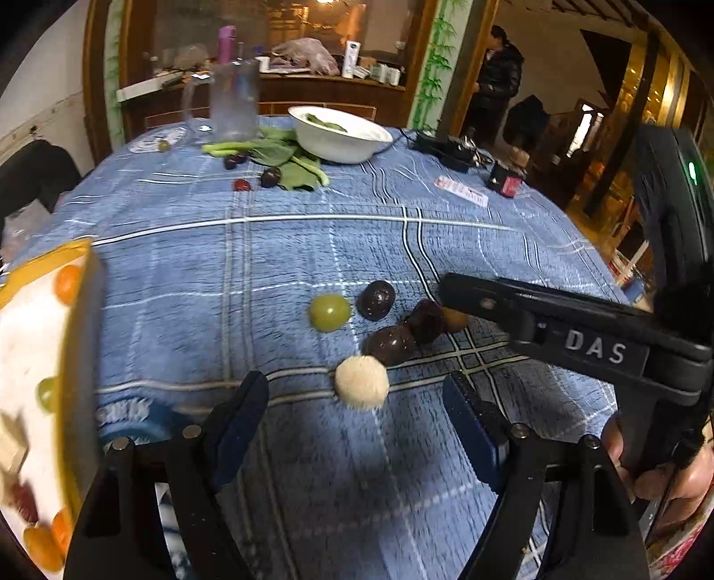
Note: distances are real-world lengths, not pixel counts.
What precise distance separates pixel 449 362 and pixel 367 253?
0.113 metres

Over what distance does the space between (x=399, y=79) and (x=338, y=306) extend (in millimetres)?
1095

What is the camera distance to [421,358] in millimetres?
173

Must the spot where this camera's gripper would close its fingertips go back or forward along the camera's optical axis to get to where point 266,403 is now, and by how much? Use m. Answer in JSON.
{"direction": "back", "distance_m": 0.026}

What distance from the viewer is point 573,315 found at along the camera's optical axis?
0.218 feet

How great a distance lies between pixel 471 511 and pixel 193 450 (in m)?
0.141

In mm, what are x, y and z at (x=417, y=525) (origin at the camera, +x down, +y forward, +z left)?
(115, 103, -31)

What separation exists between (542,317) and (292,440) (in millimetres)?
125

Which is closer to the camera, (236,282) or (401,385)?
(401,385)

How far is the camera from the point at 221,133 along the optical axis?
32.8 cm

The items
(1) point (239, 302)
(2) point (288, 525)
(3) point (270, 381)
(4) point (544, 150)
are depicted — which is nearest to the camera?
(2) point (288, 525)

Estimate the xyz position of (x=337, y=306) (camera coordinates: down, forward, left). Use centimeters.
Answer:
(0.3, 16.8, 1.1)

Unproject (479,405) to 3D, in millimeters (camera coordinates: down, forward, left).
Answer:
(37, 86, -44)

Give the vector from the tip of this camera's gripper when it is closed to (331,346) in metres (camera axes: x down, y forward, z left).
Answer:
(-0.007, 0.036, 0.015)

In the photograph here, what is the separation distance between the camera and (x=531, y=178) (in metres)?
2.525

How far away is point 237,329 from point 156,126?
119.9cm

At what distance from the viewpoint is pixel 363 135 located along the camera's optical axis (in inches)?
14.47

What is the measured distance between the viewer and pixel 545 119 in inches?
78.60

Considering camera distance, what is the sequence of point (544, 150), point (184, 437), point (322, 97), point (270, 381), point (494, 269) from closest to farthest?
point (184, 437) → point (270, 381) → point (494, 269) → point (322, 97) → point (544, 150)

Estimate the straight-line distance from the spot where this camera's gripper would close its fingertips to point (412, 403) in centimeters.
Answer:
4.7

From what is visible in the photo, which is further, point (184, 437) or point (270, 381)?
point (270, 381)

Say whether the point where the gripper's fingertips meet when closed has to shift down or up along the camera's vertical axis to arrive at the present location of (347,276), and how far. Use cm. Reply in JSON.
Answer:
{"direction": "up", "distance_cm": 5.3}

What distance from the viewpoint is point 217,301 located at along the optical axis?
0.172 m

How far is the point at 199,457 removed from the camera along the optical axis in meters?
0.062

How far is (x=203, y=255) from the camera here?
7.76 inches

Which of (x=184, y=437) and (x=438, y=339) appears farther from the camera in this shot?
(x=438, y=339)

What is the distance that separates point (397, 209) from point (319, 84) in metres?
0.894
